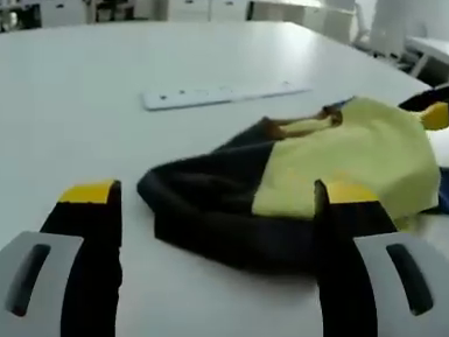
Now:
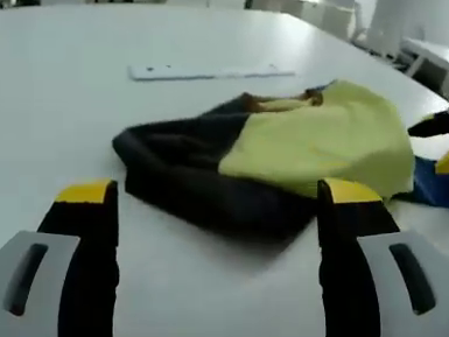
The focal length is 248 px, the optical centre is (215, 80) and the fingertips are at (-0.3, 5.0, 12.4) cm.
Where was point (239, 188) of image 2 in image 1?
[274, 227]
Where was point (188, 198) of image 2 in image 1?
[222, 242]
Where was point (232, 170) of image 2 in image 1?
[266, 209]
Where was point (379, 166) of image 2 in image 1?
[406, 188]
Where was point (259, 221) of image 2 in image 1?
[293, 257]
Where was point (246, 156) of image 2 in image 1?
[278, 192]
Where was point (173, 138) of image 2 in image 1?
[201, 179]
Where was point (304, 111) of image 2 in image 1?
[328, 134]
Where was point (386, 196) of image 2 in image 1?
[412, 212]
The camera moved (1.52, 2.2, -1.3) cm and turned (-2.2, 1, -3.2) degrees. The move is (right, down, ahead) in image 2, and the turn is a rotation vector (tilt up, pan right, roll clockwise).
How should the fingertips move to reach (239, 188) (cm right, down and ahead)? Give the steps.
Match in image 1: (274, 227)
Lens distortion: too large to triangulate
Depth ≈ 16.0 cm
Right of the camera ≈ 1.7 cm
Down from the camera ≈ 7.5 cm
Offset = (right, down, depth) − fingertips = (1.7, 7.5, 16.0) − (-0.3, 5.0, 12.4) = (2.0, 2.5, 3.6) cm
Is that point where the fingertips would close? no
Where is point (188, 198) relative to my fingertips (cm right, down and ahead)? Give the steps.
Match in image 1: (222, 242)
Lens distortion: too large to triangulate
Depth ≈ 15.7 cm
Right of the camera ≈ -1.9 cm
Down from the camera ≈ 8.2 cm
Offset = (right, down, depth) − fingertips = (-1.9, 8.2, 15.7) − (-0.3, 5.0, 12.4) = (-1.6, 3.2, 3.3) cm
Is that point where the fingertips would close? no
